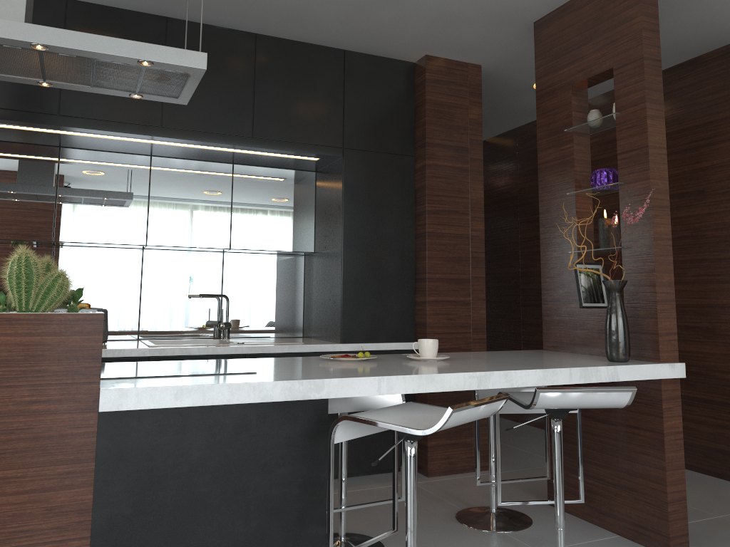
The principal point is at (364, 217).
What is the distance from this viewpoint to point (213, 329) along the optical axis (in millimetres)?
4023

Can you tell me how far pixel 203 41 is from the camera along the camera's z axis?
353cm

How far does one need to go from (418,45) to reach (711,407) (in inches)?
109

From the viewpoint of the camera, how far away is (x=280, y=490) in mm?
2077

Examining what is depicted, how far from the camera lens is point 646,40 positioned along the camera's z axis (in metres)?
2.80

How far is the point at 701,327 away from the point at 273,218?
2728 millimetres

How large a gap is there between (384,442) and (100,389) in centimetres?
231

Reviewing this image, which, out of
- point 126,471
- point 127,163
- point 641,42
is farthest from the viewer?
point 127,163

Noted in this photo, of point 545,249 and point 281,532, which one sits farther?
point 545,249

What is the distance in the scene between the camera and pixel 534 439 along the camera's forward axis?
469 centimetres

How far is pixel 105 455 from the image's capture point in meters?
1.88

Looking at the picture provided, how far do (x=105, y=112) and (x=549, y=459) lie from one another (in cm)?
277

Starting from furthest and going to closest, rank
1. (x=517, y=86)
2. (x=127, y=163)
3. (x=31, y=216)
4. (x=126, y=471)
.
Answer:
(x=517, y=86) > (x=127, y=163) > (x=31, y=216) > (x=126, y=471)

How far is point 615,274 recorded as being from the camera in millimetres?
4459

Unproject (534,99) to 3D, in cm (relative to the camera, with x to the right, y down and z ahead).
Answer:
(130, -91, 483)

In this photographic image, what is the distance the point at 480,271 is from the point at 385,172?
858 mm

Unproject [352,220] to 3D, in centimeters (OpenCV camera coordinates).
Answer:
(-7, 2, 377)

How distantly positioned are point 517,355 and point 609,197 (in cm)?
208

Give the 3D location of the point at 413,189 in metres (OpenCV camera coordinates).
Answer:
(0.30, -0.17, 3.97)

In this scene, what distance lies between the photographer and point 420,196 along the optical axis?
3.92 metres

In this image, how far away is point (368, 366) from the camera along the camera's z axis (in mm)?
2368

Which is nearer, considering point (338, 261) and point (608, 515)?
point (608, 515)

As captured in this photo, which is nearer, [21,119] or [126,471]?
[126,471]
